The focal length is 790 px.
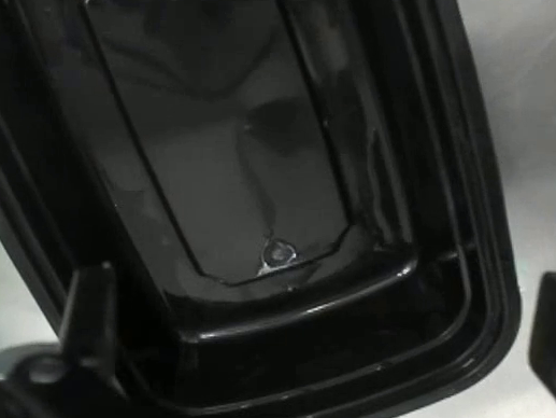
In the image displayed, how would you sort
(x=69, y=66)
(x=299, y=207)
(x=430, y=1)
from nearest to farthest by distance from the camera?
(x=430, y=1), (x=69, y=66), (x=299, y=207)

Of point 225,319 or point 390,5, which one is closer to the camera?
point 390,5

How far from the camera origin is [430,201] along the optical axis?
296 mm

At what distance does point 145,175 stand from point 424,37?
112 millimetres

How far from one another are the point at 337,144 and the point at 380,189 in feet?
0.08

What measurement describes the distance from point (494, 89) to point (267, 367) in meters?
0.14

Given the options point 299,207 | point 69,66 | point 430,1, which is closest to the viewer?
point 430,1

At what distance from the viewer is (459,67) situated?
9.89 inches

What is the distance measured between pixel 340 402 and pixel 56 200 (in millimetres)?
134

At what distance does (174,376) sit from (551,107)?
17.9cm

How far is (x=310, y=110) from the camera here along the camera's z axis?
29.1 cm

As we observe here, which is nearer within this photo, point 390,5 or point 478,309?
point 390,5

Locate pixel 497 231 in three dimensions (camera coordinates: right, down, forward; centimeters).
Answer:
(7.2, 0.7, 27.5)

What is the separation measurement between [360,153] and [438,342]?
0.08m

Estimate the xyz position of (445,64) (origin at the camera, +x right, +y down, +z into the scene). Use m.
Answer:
(0.051, -0.045, 0.254)

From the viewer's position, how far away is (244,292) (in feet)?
1.06

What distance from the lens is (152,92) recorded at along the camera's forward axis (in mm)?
282

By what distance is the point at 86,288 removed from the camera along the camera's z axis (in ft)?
0.47

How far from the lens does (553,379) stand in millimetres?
162

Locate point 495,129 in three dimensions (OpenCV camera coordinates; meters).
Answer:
(0.080, -0.029, 0.305)

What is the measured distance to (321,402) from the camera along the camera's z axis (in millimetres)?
314

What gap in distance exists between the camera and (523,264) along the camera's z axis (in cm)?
33.2

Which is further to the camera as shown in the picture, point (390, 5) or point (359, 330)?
point (359, 330)
